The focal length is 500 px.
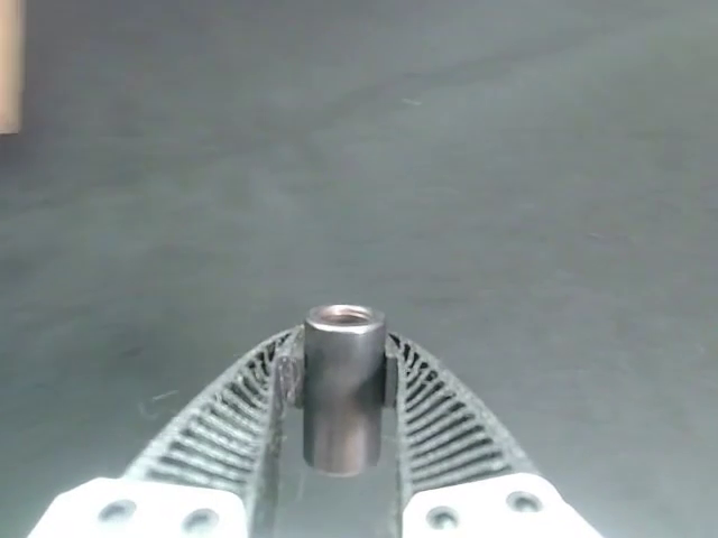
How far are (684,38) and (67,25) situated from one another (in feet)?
1.21

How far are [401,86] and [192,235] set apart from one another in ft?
0.46

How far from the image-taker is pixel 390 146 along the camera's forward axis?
0.27 meters

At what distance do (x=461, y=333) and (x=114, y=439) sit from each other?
0.15 meters

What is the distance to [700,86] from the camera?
30.7cm

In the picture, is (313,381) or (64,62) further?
(64,62)

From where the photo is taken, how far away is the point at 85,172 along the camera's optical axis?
0.25 m

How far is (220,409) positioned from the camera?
0.10 meters

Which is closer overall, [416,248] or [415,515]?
[415,515]

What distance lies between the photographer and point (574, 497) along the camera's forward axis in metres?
0.22

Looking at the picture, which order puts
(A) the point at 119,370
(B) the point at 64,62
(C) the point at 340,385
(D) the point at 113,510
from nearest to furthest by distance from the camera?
1. (D) the point at 113,510
2. (C) the point at 340,385
3. (A) the point at 119,370
4. (B) the point at 64,62

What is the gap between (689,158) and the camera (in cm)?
28.7

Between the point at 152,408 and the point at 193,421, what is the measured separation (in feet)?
0.45

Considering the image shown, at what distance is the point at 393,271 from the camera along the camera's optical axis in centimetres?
24.5

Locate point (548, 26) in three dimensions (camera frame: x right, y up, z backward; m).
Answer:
(0.108, 0.149, -0.311)

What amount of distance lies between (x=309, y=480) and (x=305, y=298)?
0.08m

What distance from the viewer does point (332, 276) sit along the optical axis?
241 mm

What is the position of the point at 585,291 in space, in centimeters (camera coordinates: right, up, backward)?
(10.6, -1.1, -25.2)

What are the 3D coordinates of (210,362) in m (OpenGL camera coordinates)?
(-0.070, -0.041, -0.221)

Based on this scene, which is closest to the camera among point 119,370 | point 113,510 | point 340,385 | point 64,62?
point 113,510

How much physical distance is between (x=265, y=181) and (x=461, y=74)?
0.13m

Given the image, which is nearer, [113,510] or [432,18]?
[113,510]

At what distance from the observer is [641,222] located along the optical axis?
0.27m
